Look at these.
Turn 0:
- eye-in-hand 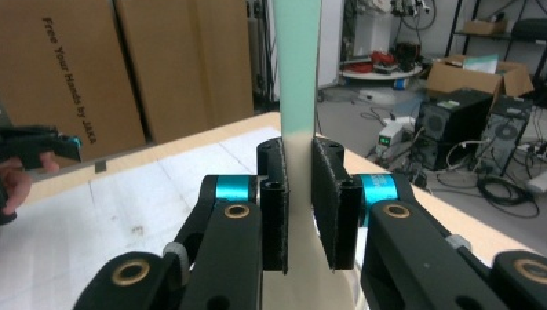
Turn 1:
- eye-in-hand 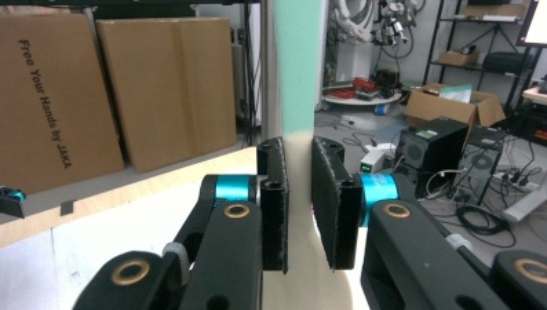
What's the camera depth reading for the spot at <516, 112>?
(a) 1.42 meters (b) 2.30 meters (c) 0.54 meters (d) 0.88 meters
(b)
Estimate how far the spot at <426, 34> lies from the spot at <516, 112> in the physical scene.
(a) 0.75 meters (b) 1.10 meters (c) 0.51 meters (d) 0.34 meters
(b)
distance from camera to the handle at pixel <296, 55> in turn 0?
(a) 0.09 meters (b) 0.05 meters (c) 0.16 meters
(a)
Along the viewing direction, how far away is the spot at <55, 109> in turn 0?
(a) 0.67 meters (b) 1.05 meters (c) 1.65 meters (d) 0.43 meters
(c)
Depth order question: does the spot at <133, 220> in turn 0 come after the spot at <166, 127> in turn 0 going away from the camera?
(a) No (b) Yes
(a)
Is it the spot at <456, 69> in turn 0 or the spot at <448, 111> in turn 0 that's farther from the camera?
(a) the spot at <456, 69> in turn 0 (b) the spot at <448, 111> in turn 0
(a)
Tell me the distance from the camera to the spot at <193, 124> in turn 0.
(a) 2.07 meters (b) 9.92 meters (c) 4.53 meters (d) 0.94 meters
(a)
